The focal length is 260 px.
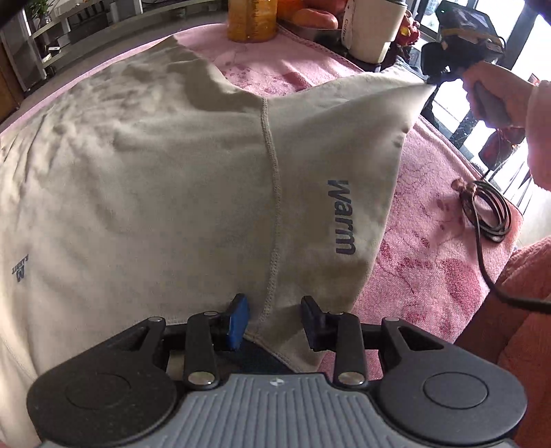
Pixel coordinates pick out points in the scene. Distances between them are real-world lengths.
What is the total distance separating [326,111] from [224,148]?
0.122m

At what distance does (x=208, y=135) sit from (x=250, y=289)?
6.08 inches

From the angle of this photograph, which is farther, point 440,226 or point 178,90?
point 178,90

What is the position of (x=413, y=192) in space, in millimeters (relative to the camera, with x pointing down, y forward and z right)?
(-48, 220, 130)

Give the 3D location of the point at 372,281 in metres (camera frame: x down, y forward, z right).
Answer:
(0.028, 0.179, 0.069)

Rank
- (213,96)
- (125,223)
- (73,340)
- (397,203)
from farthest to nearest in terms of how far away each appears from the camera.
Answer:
(213,96) → (397,203) → (125,223) → (73,340)

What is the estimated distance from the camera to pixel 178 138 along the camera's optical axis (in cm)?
22.3

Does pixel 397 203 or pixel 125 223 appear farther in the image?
pixel 397 203

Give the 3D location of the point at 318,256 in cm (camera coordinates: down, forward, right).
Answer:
(0.9, 17.9, 2.8)

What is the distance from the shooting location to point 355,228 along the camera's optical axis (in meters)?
0.190

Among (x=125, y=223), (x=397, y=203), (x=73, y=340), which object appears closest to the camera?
(x=73, y=340)

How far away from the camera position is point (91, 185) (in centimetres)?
19.5

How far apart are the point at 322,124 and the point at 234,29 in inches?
11.78

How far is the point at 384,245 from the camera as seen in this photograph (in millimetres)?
193

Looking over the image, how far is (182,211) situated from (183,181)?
1.19 inches

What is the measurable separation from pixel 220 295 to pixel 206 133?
0.157 m

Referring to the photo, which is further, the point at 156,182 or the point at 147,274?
the point at 156,182

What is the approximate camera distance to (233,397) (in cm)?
5.3

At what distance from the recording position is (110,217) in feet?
0.598

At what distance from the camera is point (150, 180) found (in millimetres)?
200

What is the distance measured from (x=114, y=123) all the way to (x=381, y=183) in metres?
0.301

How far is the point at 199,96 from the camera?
0.251 meters

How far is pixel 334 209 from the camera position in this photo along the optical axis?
7.67 inches
